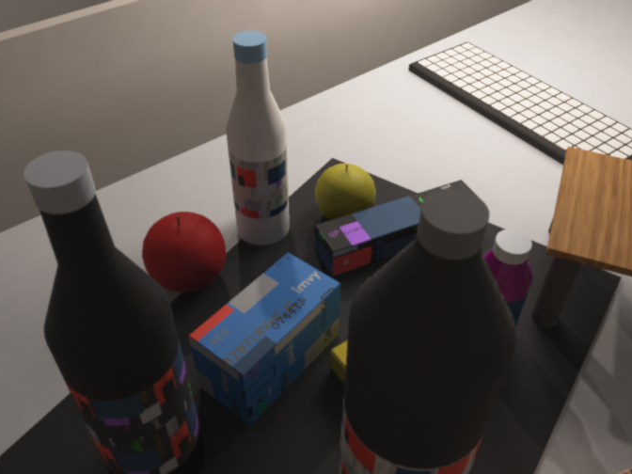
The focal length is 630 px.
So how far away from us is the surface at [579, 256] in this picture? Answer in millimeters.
Roughly 545 millimeters.

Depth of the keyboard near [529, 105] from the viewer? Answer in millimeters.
Roughly 889 millimeters.

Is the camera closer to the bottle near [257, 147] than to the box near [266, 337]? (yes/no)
No.

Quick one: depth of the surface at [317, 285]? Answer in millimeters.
Roughly 559 millimeters.

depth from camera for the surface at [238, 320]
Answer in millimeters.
Roughly 530 millimeters.

